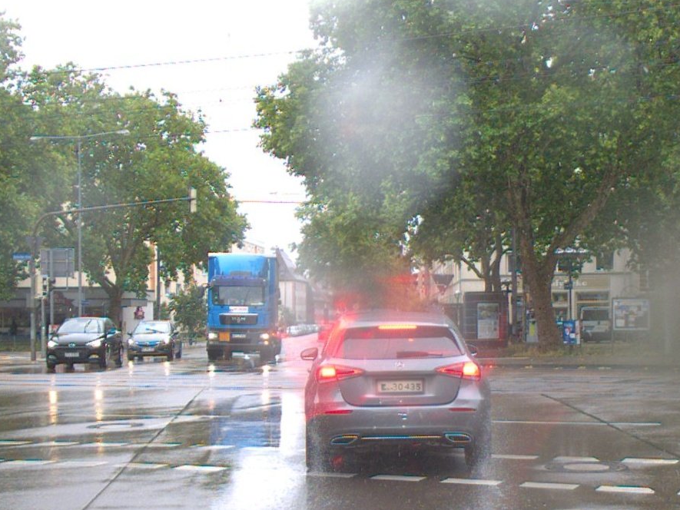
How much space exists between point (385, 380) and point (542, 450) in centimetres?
152

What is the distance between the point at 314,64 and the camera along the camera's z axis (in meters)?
48.2

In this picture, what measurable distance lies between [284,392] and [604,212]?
45294 mm

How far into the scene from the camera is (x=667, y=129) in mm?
42158

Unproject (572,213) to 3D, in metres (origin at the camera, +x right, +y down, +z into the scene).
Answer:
(10.55, -1.82, 56.33)

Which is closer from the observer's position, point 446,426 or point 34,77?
point 446,426

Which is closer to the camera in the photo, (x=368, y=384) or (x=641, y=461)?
(x=368, y=384)

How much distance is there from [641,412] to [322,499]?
7617 mm

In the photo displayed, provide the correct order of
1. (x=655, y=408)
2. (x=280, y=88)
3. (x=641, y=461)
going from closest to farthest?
(x=641, y=461)
(x=655, y=408)
(x=280, y=88)

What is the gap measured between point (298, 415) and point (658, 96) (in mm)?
35626

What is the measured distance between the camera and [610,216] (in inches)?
2348

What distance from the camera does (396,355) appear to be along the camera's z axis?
11149 millimetres

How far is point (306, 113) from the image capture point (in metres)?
45.9

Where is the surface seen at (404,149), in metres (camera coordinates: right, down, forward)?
(2.19, -3.43, 42.45)

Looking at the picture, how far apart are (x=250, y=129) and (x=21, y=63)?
2631cm

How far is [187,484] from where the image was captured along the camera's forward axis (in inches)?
439

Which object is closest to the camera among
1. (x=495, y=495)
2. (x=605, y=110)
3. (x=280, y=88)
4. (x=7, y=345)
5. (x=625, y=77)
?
(x=495, y=495)

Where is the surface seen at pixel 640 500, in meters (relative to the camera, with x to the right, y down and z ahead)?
(2.42, 1.88, 9.86)

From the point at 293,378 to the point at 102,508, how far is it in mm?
2135

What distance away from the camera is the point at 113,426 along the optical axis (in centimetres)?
1700

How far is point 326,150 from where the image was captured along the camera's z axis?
50.8 metres

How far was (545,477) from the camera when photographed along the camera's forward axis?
35.7ft

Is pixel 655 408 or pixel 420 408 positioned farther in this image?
pixel 655 408
